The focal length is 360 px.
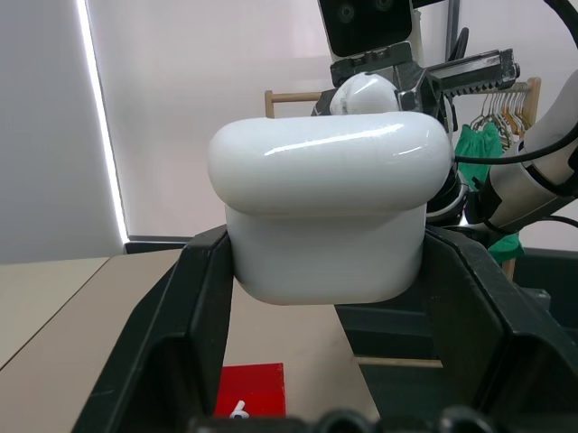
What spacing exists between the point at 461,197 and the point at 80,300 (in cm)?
56.2

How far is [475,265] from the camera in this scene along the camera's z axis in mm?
71

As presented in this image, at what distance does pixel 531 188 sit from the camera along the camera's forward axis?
0.282 meters

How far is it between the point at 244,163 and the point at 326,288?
0.040 meters

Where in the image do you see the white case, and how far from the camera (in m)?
(329, 211), 0.079 m

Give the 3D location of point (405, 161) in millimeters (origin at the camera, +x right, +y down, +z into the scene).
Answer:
(24, -12, 72)

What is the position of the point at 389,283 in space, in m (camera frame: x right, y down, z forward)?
(0.025, 0.017, 0.089)

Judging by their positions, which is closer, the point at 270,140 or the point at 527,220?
the point at 270,140

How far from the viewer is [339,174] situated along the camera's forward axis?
0.241 feet

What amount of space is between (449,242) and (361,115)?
35 mm

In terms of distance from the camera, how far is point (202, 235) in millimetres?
95

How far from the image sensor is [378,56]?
17.3 centimetres

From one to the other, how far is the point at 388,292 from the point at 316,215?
29 mm

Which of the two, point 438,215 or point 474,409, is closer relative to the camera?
point 474,409

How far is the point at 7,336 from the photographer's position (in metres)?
0.465

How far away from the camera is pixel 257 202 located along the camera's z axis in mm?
77

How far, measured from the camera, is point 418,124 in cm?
7.5

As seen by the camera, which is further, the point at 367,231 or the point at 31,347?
the point at 31,347
